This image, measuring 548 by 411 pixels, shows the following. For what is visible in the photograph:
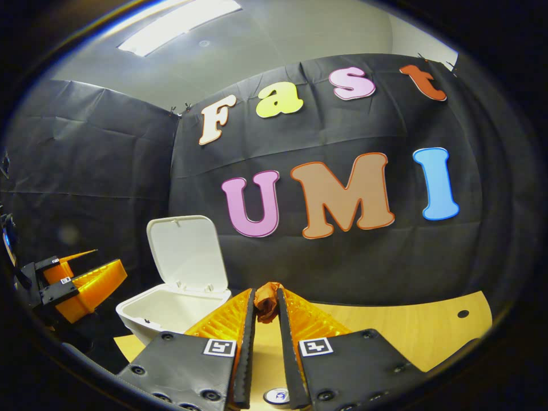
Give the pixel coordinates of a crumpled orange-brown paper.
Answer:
(268, 303)

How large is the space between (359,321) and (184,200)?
1151 millimetres

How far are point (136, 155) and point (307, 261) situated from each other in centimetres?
118.9

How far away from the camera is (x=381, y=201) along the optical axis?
597 mm

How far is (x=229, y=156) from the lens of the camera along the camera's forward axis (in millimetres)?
930

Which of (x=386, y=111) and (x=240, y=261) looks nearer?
(x=386, y=111)

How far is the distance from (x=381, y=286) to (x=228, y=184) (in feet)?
2.821

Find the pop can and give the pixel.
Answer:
(278, 396)

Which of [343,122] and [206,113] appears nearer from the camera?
[343,122]

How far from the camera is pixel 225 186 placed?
3.025 feet

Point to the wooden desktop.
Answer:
(406, 331)

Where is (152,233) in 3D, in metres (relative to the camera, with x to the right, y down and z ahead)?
(-0.292, 0.070, 0.383)

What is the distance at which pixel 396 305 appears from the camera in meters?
0.529

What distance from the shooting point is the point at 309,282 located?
2.353 ft

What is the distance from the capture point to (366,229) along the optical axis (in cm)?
62.4

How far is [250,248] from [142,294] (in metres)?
0.590

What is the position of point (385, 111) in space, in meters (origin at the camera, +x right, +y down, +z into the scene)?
(0.440, -0.434, 0.562)

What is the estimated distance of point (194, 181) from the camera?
105.1 centimetres

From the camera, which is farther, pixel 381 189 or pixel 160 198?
pixel 160 198

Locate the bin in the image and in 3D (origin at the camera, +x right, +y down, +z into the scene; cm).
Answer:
[172, 310], at (-23.6, 27.2, 32.4)

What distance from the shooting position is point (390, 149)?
57.3 centimetres
